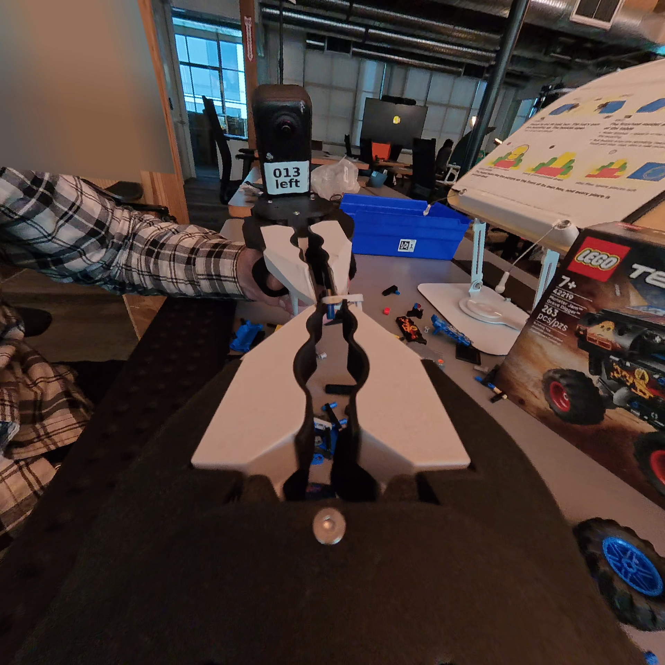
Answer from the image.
1. For this photo, is the spot at 564,326 or the spot at 472,490 closer to the camera? Return JSON.
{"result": "spot at 472,490"}
2. Which is further into the scene, the spot at 664,555 or the spot at 271,474? Return JSON.
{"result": "spot at 664,555"}
3. I need to know if the spot at 93,357 is closer than 590 mm to the camera. Return JSON.
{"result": false}
4. What's the z-distance of the spot at 561,48 from the camera in mm? Return JSON.
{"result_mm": 4975}
5. Find the depth of the spot at 272,456. (in mm) Return JSON.
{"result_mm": 66}
6. The spot at 93,357 and the spot at 561,48: distance in mm? Return JSON.
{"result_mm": 8205}
